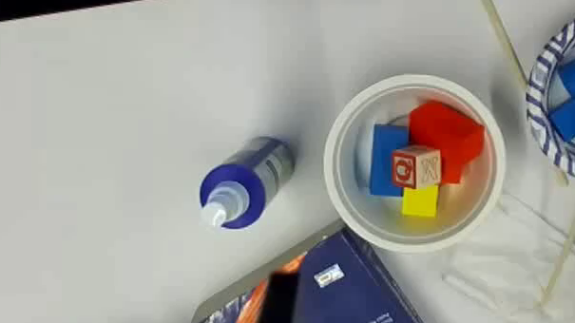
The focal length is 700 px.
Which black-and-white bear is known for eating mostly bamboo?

The giant panda eats mostly bamboo.

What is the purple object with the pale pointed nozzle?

It is a squeeze bottle.

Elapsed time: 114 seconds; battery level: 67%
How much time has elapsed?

The elapsed time is 114 seconds.

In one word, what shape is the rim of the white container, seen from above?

Round

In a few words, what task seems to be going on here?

Sorting toy blocks into bowls

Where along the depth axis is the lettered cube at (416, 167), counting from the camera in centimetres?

Roughly 58.8 centimeters.

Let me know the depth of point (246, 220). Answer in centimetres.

The camera is 53.2 centimeters from point (246, 220).

